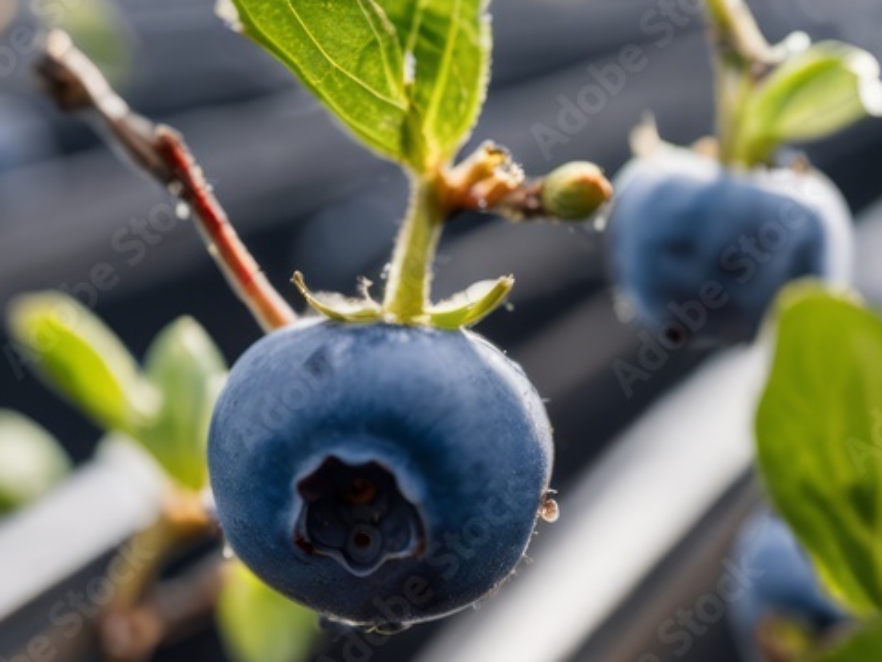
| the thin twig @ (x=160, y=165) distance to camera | 11.4cm |
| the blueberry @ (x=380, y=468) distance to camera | 10.8cm |
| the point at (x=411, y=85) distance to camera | 11.0cm |
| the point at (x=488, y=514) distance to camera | 10.8cm |
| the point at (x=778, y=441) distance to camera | 10.8cm |
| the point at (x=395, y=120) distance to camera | 11.1cm |
